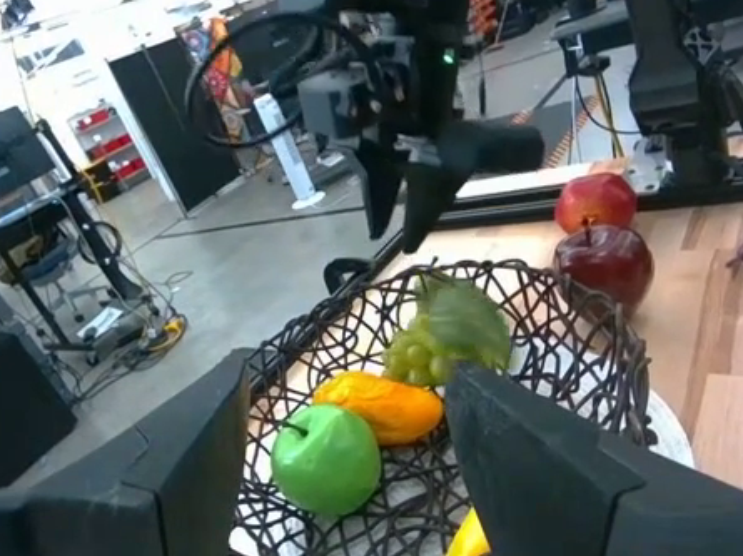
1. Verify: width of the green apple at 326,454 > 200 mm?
No
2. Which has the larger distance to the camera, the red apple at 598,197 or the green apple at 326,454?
The red apple
